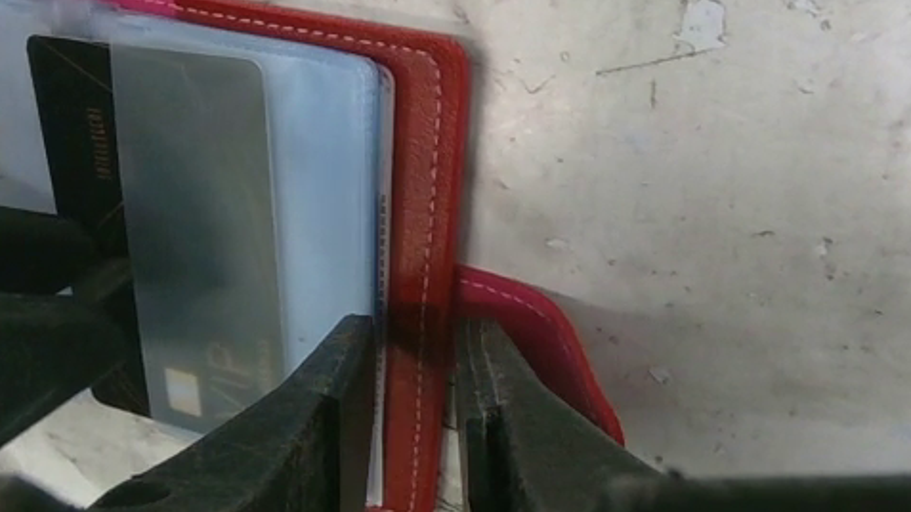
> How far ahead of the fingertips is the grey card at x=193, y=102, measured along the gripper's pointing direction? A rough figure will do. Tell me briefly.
Around 33 millimetres forward.
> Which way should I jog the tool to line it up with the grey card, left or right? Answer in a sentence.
For the grey card, it's left.
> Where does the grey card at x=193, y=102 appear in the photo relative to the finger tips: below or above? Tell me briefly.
In the photo, the grey card at x=193, y=102 is above the finger tips.
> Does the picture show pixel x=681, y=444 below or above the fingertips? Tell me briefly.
Pixel x=681, y=444 appears below the fingertips in the picture.
